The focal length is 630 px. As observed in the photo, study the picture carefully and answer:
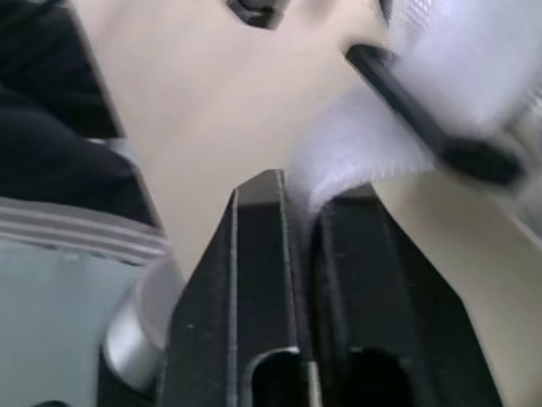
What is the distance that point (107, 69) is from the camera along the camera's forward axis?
262 millimetres

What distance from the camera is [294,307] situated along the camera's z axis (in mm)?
67

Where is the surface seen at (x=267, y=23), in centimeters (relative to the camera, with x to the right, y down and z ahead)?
(-0.1, -4.8, 16.4)

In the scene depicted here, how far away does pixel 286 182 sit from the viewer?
0.083 metres

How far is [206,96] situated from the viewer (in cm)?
21.6

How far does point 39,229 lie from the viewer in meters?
0.748

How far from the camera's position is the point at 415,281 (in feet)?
0.227

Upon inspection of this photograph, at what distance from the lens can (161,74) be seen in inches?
9.28

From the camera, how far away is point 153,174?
223mm

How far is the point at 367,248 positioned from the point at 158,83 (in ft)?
0.590

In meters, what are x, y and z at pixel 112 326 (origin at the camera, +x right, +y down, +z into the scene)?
(-0.105, 0.080, 0.418)

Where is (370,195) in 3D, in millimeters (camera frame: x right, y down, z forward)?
(12, -1, 77)

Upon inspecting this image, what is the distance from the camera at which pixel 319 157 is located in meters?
0.082
